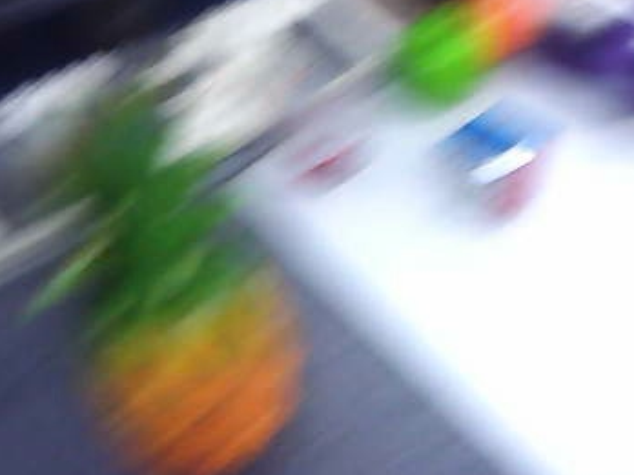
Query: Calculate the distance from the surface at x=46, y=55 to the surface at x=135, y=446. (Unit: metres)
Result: 0.417 metres
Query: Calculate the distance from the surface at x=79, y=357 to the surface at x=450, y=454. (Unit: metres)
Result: 0.238 metres
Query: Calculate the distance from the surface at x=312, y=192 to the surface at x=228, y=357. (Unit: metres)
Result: 0.271 metres
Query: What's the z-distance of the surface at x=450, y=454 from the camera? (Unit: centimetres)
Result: 48.1 centimetres
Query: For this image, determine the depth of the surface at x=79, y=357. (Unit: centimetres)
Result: 53.8 centimetres
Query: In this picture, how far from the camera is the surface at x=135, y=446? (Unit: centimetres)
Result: 45.4 centimetres
